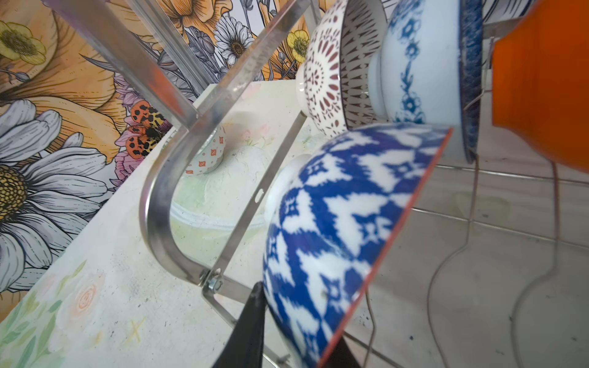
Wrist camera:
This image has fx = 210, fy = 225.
Query: Please determine how far apart the point at <369, 48> and the point at <79, 349> are. (Unit: cm)
Result: 47.1
Query: Estimate how far from the lens the point at <333, 210> is. (Unit: cm)
Result: 5.8
Query: Camera-to-point at <110, 182> range in cm?
Result: 50.0
Query: What depth would a depth sensor at the camera report for the point at <530, 245> in cm?
Result: 14.6
Query: the point at <394, 339> further from lens than the point at <369, 48>
Yes or no?
Result: no
Query: The point at <79, 349> is how far from the camera in cm?
Result: 26.3
Query: distance the point at <530, 245> and the point at <110, 182>
(Unit: cm)
Result: 69.5
Query: Could you work out the distance between the point at <394, 339> and the point at <474, 305> in cm?
Result: 5.8
